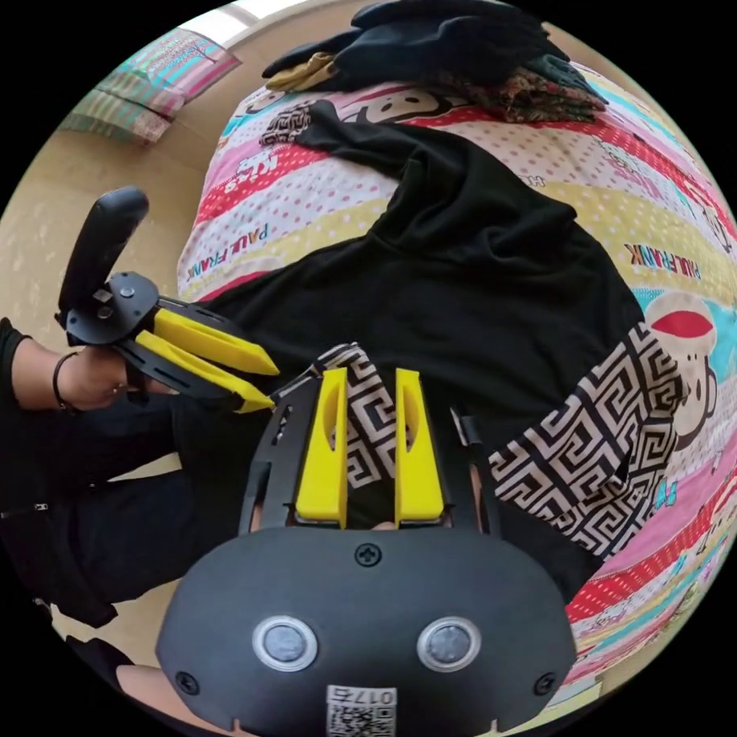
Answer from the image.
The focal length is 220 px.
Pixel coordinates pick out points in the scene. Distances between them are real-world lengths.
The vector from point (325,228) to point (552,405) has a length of 8.5 inches.
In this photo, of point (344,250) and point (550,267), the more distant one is point (344,250).
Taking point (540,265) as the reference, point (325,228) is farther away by 2.3 inches.
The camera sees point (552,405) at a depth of 4.5 inches.
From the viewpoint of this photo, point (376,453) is 5.9 inches away.
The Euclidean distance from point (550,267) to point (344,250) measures 5.7 inches.
